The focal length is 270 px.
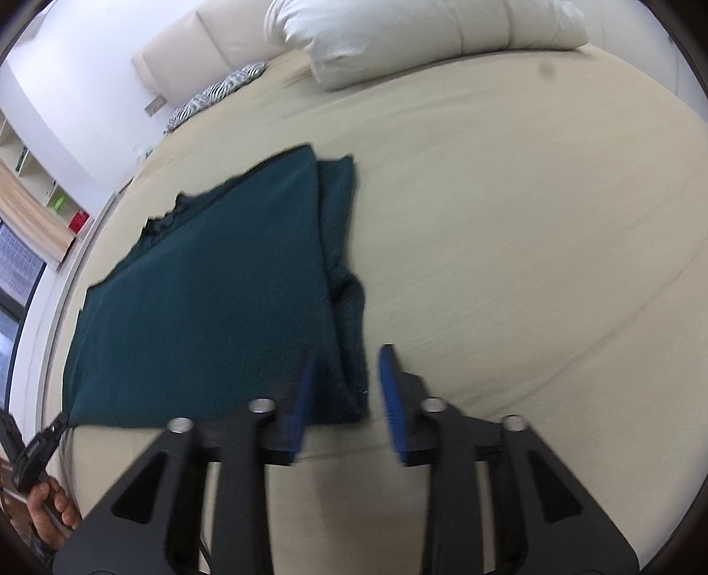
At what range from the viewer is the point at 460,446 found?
0.061 meters

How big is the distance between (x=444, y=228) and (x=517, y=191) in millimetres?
66

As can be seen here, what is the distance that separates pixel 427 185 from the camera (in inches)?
7.48

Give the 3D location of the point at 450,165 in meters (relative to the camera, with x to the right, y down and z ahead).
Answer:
(0.082, -0.097, 0.193)

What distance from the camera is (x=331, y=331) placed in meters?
0.148

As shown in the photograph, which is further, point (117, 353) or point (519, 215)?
point (117, 353)

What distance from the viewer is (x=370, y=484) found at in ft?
0.349

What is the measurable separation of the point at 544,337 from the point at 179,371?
0.233m

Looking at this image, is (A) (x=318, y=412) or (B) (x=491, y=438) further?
(A) (x=318, y=412)

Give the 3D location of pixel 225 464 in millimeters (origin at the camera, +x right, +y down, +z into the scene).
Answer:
(-30, 44, 53)

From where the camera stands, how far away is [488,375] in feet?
0.378

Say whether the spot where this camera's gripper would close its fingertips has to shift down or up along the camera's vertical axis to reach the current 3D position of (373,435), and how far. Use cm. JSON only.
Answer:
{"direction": "down", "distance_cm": 3.6}

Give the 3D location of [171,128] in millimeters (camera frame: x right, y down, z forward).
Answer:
(-889, -793, 996)

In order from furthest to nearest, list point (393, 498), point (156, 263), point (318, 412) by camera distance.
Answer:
point (156, 263)
point (318, 412)
point (393, 498)

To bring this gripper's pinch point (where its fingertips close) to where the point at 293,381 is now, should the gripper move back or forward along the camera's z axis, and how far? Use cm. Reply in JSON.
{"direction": "back", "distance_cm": 3.5}

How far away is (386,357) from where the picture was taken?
112mm

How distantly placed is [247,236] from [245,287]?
5.4 centimetres

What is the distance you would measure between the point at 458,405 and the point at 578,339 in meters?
0.073

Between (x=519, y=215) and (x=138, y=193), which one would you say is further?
(x=138, y=193)

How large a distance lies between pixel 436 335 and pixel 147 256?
334mm

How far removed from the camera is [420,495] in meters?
0.096

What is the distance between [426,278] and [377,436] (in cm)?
9.0

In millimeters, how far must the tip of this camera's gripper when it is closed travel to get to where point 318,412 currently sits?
31

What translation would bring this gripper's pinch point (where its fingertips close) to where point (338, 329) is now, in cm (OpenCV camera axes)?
(-0.6, -1.2, 2.4)

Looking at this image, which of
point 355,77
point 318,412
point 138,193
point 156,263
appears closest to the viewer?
point 318,412

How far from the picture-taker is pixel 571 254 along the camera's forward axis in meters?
0.124

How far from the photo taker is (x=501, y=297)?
0.131 metres
